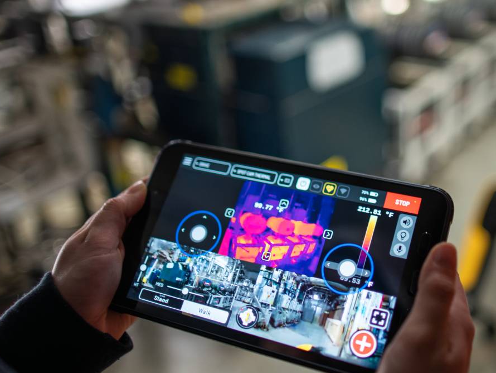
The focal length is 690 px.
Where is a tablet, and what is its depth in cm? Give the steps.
Location: (280, 254)
Edges: (124, 237), (416, 270)
Apparent size = √((416 − 124)² + (270 − 237)²) = 294 px
True size ≈ 22.7 cm
Depth = focal length × true size ÷ apparent size = 690 × 22.7 ÷ 294 = 53.3 cm
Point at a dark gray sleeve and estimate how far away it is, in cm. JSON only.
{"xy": [53, 343], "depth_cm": 48.9}
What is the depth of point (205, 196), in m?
0.563
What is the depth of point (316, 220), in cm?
53.1
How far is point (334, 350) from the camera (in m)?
0.496
